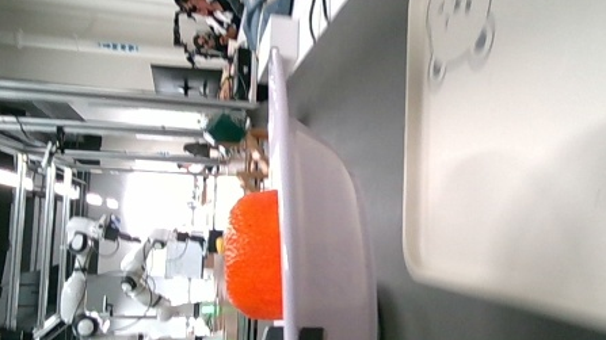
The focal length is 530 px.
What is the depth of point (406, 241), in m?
0.46
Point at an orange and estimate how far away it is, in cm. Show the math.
Position in the image: (254, 279)
Edge pixels: (249, 194), (254, 318)
Size in the image = √((254 - 249)² + (318 - 194)²) = 124 px
Actual size ≈ 5.7 cm
Depth = focal length × actual size / size in the image = 530 × 5.7 / 124 = 24.4 cm
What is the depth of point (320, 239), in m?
0.17
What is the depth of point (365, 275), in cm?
18.0
